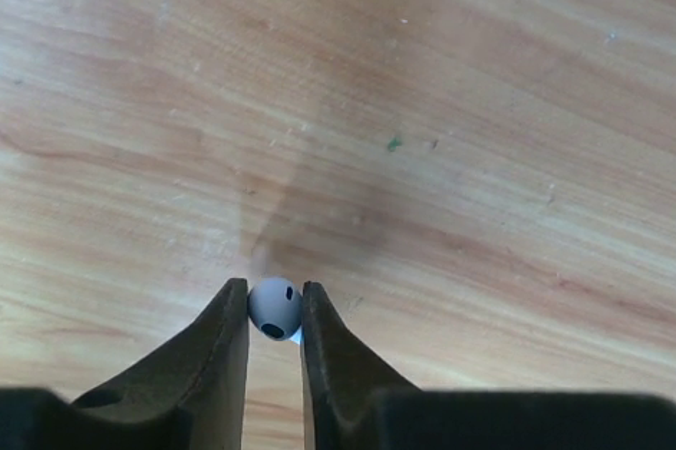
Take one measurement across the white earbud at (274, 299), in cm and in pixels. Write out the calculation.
Real size ~ 1.5 cm
Edge pixels: (274, 278), (274, 338)
Size in pixels = 338 - 278 = 60 px
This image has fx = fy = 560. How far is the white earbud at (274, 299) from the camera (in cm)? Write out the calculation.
Distance = focal length * real size / size in pixels = 560 * 1.5 / 60 = 14.0 cm
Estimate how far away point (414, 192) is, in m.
0.142
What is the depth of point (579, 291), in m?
0.164
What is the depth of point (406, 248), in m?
0.153
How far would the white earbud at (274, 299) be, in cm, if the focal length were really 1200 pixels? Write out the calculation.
Distance = focal length * real size / size in pixels = 1200 * 1.5 / 60 = 30.0 cm
